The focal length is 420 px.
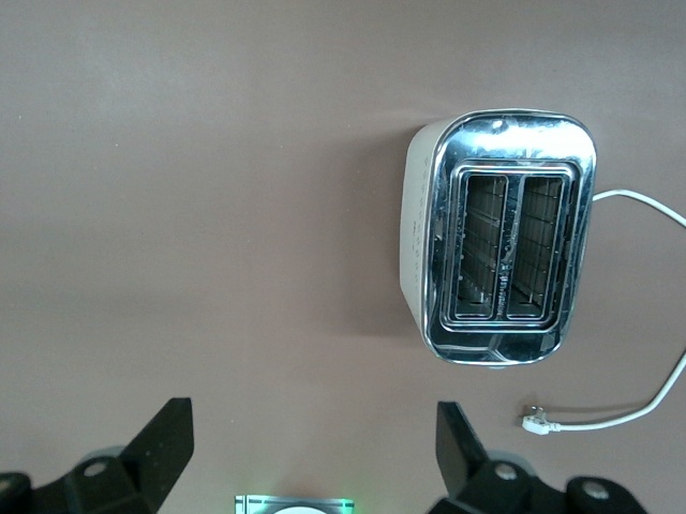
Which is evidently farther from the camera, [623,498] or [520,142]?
[520,142]

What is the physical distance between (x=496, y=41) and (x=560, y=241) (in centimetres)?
27.9

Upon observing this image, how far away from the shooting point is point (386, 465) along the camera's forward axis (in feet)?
2.174

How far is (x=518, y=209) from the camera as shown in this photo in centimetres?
38.3

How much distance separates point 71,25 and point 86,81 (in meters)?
0.063

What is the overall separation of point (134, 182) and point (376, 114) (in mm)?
326

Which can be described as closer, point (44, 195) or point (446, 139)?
point (446, 139)

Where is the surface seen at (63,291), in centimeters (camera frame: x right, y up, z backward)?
(-39.3, -4.6, -57.3)

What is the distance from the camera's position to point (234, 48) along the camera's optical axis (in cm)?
50.2

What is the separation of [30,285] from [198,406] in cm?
29.0

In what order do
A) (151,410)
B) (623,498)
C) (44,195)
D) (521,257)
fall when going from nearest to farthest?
(623,498), (521,257), (44,195), (151,410)

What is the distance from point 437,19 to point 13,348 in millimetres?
732

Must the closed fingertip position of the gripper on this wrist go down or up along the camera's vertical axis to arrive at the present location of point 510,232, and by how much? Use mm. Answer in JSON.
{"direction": "up", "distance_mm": 84}

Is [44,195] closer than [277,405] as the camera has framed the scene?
Yes

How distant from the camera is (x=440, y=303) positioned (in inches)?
15.99

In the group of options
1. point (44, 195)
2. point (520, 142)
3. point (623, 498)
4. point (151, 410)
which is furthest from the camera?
point (151, 410)

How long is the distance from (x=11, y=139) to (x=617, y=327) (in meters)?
0.870

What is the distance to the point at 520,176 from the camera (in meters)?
0.371

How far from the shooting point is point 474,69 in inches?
20.30

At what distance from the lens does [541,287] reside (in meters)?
0.414

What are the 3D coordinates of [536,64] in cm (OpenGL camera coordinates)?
(23.9, 24.4, -51.6)

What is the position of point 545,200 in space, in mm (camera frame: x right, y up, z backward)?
(198, 58, -410)

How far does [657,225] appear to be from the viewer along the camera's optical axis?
0.572 m

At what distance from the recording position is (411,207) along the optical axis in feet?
1.553

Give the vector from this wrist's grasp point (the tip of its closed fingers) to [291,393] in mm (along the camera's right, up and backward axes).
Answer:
(-72, -144, -460)

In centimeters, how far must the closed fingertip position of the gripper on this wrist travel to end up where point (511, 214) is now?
29.4

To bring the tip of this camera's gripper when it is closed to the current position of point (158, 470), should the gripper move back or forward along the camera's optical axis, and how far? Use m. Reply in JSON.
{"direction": "back", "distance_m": 0.042}
